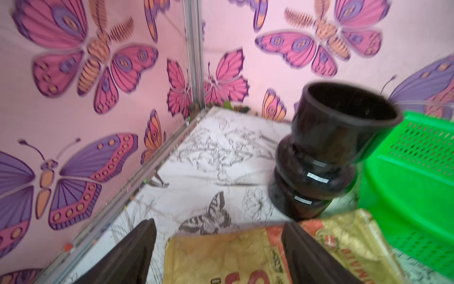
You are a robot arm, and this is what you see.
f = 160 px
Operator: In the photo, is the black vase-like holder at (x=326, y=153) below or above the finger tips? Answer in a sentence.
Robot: The black vase-like holder at (x=326, y=153) appears above the finger tips in the photo.
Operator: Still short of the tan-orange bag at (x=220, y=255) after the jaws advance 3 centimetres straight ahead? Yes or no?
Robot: yes
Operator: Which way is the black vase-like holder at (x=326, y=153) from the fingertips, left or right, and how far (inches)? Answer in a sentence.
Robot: In the left-right direction, the black vase-like holder at (x=326, y=153) is displaced from the claw by 4.4 inches to the right.
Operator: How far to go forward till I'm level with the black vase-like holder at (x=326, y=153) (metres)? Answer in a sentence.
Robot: The black vase-like holder at (x=326, y=153) lies ahead of the gripper tips, along the gripper axis, by 0.080 metres.
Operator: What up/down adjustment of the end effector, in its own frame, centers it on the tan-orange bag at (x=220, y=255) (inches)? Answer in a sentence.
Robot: The gripper's vertical error to the tan-orange bag at (x=220, y=255), expressed in its own frame, is 5.0 inches down.
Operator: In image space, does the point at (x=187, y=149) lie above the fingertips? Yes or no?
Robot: Yes.
